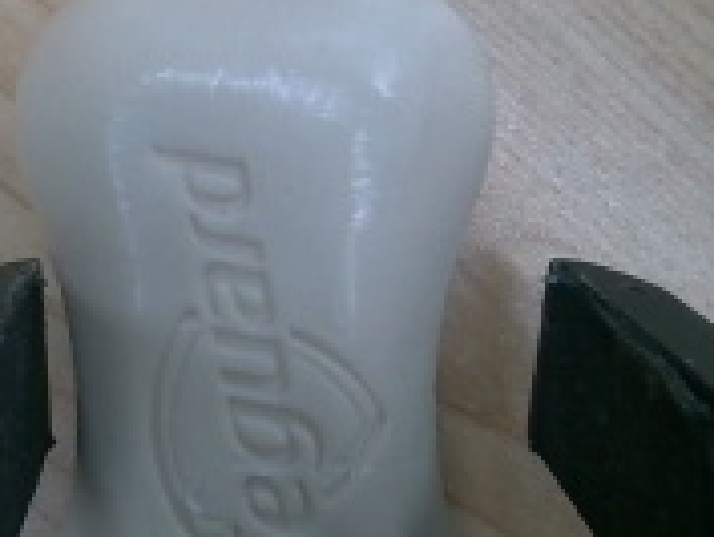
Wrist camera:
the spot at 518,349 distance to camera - 0.117 m.
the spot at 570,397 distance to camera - 0.091 m.
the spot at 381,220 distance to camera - 0.074 m.
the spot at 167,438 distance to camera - 0.073 m.
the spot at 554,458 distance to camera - 0.096 m.
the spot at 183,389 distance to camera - 0.073 m.
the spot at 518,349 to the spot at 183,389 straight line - 0.057 m.
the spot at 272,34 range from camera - 0.072 m.
